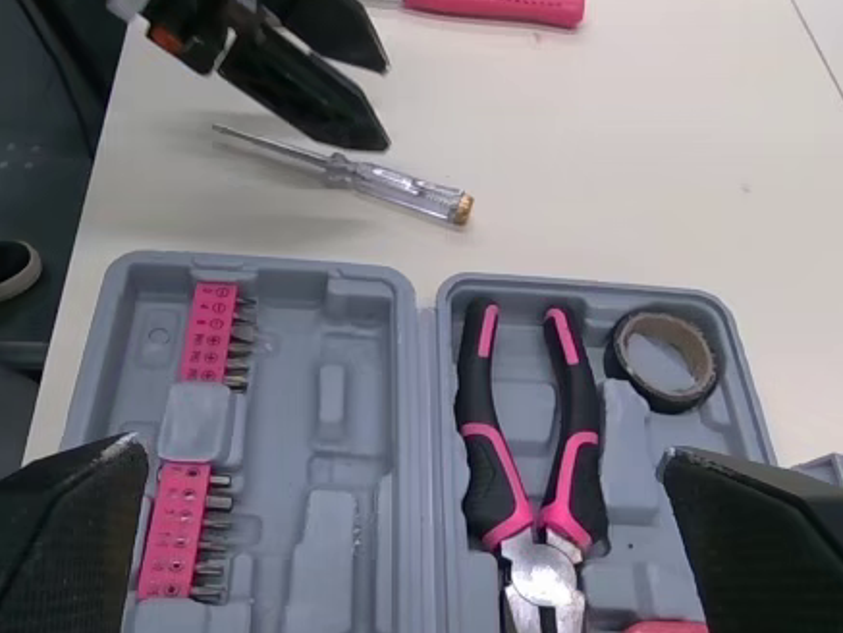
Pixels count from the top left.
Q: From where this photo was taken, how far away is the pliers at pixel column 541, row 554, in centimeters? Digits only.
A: 24.5
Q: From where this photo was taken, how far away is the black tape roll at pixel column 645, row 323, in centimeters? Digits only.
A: 29.8
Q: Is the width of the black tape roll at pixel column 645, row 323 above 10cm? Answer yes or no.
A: No
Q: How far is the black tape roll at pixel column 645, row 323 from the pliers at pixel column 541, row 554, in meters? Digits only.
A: 0.112
